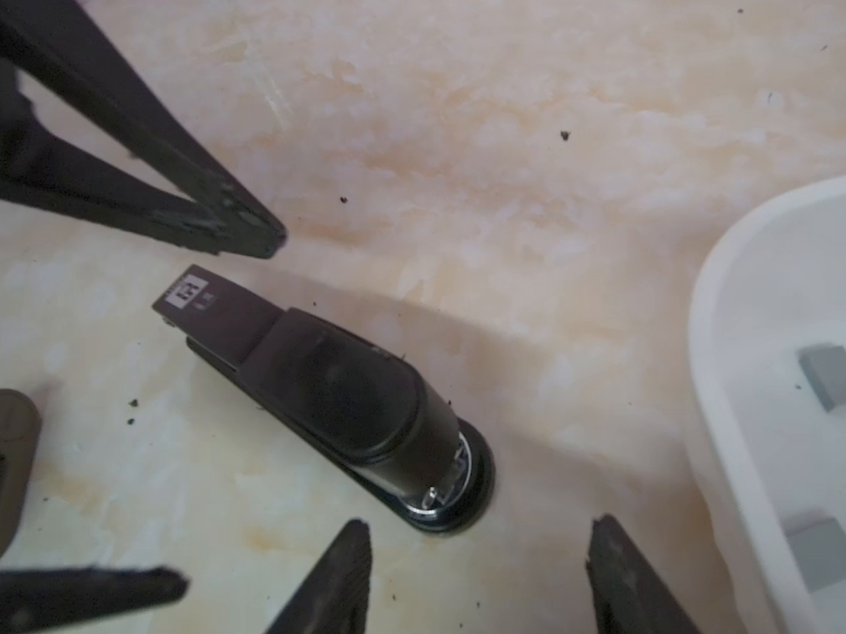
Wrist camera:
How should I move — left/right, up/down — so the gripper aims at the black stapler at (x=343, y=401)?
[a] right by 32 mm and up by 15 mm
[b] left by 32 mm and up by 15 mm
[b] left by 32 mm and up by 15 mm
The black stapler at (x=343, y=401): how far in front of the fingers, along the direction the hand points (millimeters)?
25 mm
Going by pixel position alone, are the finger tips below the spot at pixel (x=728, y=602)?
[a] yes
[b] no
[b] no
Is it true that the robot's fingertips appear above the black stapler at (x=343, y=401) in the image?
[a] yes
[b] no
[b] no
